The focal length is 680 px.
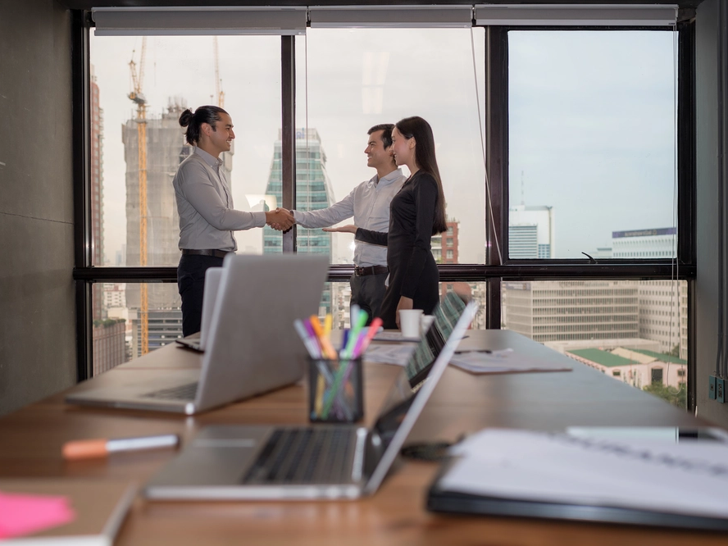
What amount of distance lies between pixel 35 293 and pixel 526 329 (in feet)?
8.50

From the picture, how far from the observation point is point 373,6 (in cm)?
369

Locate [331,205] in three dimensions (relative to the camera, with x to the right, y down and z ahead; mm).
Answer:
(-181, -379, 3813)

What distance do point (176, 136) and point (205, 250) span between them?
2.67 ft

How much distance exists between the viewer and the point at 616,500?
0.58m

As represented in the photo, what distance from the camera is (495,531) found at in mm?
588

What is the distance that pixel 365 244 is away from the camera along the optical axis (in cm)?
350

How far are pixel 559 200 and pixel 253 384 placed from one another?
3049 mm

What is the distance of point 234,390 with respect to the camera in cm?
108

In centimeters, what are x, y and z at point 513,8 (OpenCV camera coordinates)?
(81, -143, 368)

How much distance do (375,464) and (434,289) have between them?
2308 mm

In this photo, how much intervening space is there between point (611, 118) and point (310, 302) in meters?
3.15

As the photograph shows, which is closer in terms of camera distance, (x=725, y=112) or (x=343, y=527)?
(x=343, y=527)

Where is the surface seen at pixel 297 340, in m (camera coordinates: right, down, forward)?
(-0.12, 0.12, 1.21)

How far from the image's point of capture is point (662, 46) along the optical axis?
3820 mm

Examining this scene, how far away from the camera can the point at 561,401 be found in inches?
43.2

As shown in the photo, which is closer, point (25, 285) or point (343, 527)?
point (343, 527)

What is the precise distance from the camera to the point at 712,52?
3.48 meters

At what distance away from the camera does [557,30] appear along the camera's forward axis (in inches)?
150

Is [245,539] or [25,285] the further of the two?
[25,285]

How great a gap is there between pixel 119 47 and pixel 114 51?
4 centimetres
